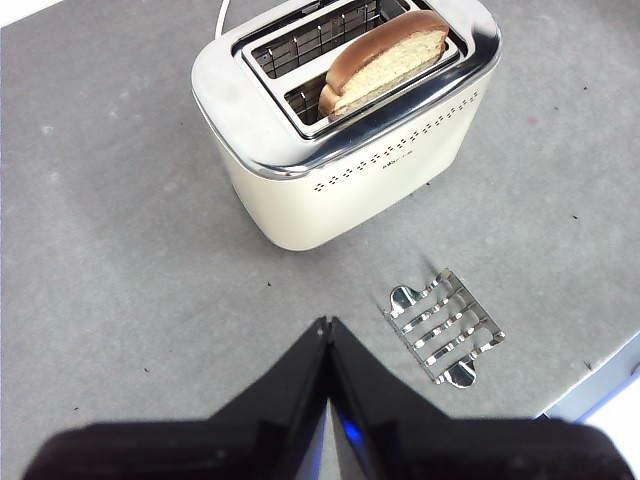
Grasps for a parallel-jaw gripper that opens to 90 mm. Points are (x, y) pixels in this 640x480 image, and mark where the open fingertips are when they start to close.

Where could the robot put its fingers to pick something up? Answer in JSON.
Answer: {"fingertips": [[452, 298], [472, 283]]}

